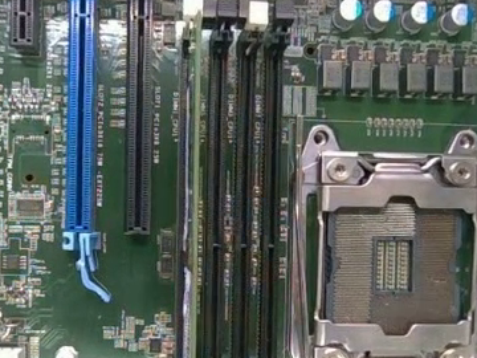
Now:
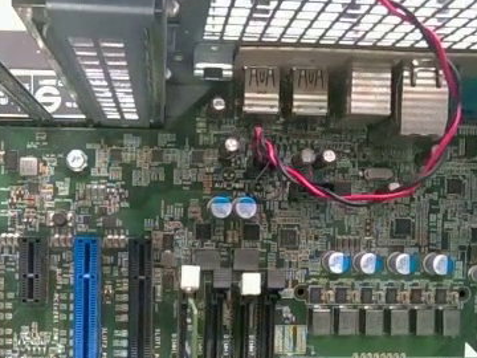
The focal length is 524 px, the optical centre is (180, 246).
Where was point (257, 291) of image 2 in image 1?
[265, 21]
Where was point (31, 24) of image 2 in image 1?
out of view
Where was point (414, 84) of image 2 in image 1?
out of view
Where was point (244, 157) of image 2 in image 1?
out of view
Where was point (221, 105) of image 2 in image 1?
out of view
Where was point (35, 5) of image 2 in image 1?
out of view
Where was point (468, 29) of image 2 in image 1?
out of view
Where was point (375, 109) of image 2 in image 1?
out of view
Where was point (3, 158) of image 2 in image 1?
out of view
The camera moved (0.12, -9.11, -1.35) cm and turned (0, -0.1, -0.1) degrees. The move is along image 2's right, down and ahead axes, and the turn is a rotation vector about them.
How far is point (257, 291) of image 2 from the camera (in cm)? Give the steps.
Match in image 1: (265, 21)
Lens distortion: small
Corrected for the turn = (265, 21) rotated by (0, 0.1, 0.1) degrees = (266, 21)
Shift in y = 21 − 291 = -270 px
Pixels from centre = 21 − 246 = -225 px
Depth = (focal length × move down − pixels from centre × move ahead) / shift = (524 × (-9.11) − (-225) × (-1.35)) / (-270) = (-4773.64 − 303.75) / (-270) = -5077.39 / (-270) = 18.8 cm
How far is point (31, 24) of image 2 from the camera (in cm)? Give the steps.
Match in image 1: out of view, so can't triangulate
Depth ≈ 10.3 cm
